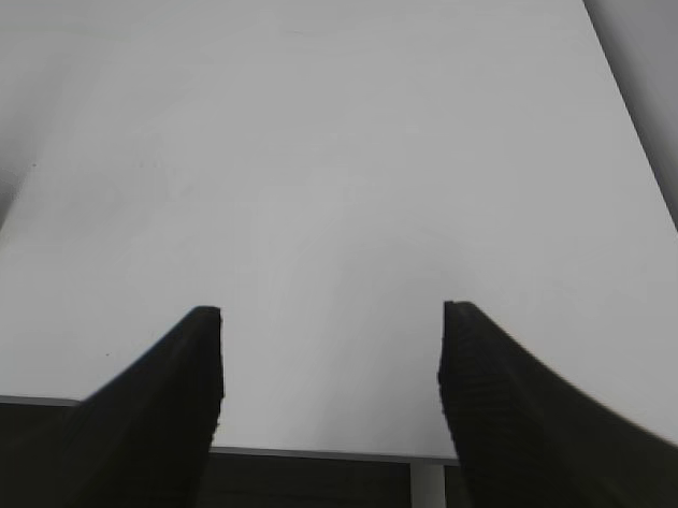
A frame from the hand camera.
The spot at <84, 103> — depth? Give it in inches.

19.9 inches

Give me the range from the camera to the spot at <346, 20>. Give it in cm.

57.5 centimeters

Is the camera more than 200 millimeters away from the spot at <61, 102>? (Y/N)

Y

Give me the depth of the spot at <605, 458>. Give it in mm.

66 millimeters

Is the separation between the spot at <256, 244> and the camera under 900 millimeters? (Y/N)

Y

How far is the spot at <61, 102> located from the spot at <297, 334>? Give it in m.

0.337 meters

